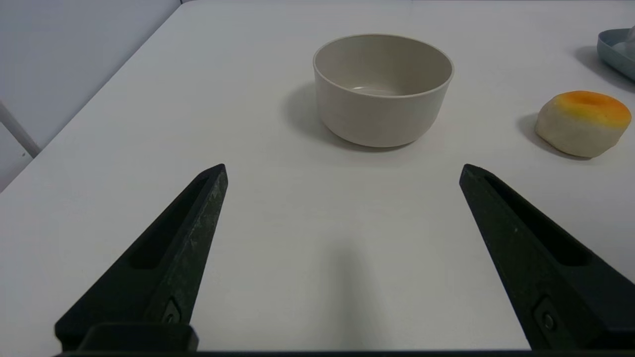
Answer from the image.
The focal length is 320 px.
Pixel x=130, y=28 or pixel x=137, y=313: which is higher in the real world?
Pixel x=137, y=313.
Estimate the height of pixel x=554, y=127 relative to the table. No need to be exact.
19 millimetres.
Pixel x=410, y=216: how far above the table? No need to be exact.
0 millimetres.
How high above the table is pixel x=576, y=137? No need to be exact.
20 millimetres.
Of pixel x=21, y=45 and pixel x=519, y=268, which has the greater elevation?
Pixel x=519, y=268.
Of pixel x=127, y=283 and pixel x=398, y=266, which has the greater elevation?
Pixel x=127, y=283.
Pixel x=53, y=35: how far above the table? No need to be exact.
62 millimetres.
